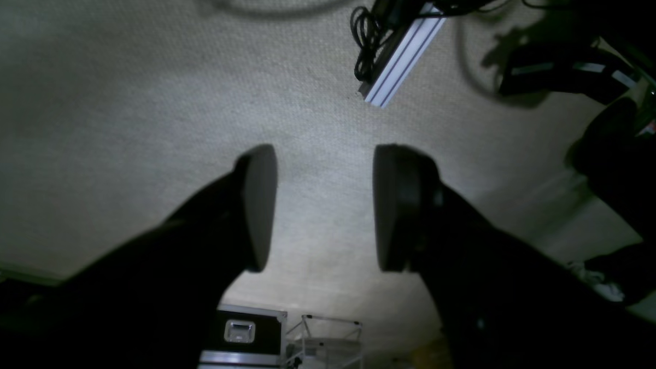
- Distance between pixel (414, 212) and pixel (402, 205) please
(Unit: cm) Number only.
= 0.4
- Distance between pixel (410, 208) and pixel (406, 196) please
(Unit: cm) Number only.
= 0.4
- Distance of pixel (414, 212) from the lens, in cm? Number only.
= 8.1
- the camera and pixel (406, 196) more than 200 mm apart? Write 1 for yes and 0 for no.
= 0
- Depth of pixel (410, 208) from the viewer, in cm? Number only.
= 8.1
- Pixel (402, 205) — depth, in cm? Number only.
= 8.2
